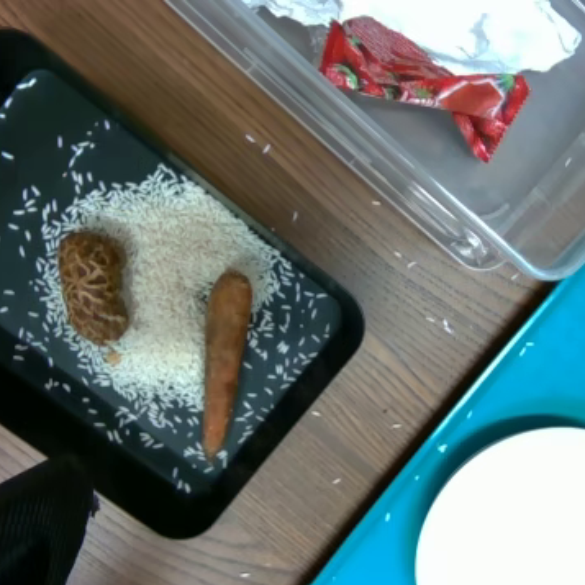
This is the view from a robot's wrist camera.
> width of the brown food chunk located at (89,253) more than 0.071 meters? (Y/N)
N
> If the camera stays put, does the brown food chunk located at (89,253) need to go right or left to end up horizontally centred?
right
